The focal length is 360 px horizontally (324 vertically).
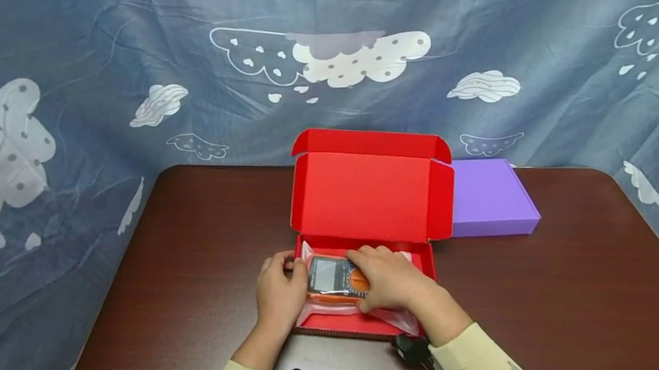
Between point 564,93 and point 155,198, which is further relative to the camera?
point 155,198

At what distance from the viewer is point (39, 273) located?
411 mm

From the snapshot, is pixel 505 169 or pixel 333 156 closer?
pixel 333 156

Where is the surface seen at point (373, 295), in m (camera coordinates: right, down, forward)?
(0.062, 0.173, 0.531)

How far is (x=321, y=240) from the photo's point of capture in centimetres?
65.7

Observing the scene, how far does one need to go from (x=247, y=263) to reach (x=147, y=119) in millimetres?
330

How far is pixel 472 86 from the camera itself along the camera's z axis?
0.671 metres

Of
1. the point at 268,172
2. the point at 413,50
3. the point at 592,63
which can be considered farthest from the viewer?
the point at 268,172

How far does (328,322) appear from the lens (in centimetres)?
57.2

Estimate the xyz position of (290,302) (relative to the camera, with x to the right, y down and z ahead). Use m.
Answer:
(-0.056, 0.187, 0.536)

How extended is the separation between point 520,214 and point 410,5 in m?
0.462

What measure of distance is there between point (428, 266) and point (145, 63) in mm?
610

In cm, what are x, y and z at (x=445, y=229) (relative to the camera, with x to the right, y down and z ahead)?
(19.4, 8.2, 62.0)

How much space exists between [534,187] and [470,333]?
0.537 meters

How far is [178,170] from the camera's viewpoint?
0.827 meters

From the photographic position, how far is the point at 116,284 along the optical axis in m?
0.638

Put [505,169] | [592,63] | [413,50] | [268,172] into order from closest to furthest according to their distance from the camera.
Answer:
[413,50] < [592,63] < [505,169] < [268,172]

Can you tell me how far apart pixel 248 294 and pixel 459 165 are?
0.486 m

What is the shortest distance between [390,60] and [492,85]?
242mm

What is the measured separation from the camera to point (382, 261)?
556mm

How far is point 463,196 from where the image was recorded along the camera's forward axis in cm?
70.4

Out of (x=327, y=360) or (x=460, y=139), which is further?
(x=460, y=139)

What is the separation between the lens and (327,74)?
544 millimetres
